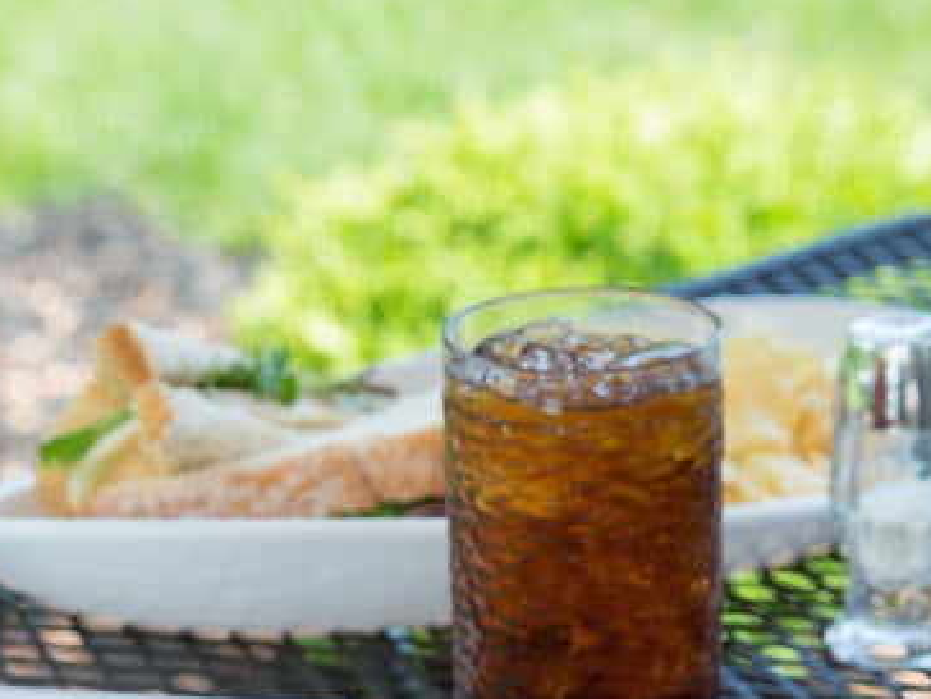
Depth of the sandwich from the viewer? Use feet. Answer: 4.3 ft
How far from the camera would you say the glass of iced tea at (584, 536) is? Use feet. Answer: 3.7 ft
How much is the distance from the white serving platter at (372, 549) to the sandwich at (236, 439)? Use feet. Answer: 0.3 ft
